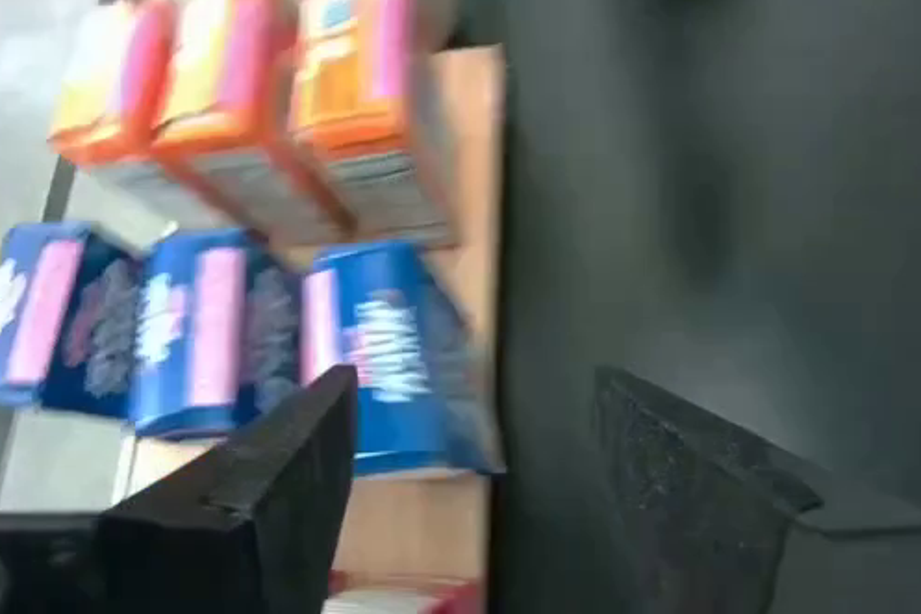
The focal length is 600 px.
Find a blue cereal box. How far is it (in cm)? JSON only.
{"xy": [49, 357], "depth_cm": 21.9}
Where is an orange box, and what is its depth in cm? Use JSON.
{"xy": [221, 141], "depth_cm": 24.2}
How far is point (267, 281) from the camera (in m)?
0.223
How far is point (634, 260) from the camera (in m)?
0.340
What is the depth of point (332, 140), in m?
0.223
